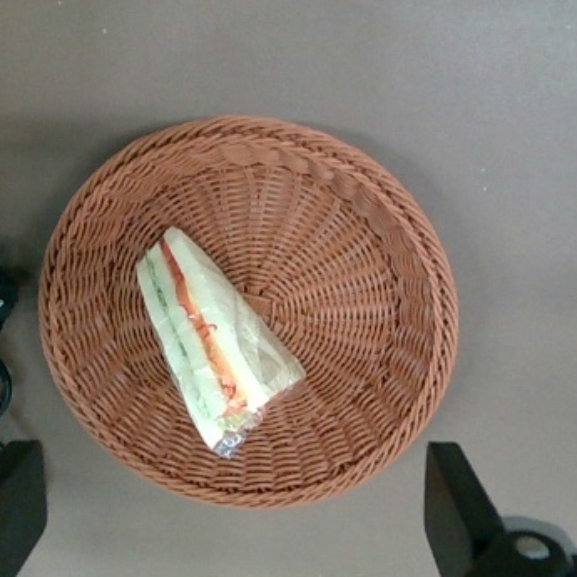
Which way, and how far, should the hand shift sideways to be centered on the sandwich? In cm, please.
Left by 3.7 cm.
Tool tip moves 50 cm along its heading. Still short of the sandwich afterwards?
No.
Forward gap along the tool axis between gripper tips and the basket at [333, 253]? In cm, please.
31.9 cm.
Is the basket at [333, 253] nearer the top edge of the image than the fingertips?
Yes.
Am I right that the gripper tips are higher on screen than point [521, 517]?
Yes.
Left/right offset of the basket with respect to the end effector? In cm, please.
Right by 4.7 cm.
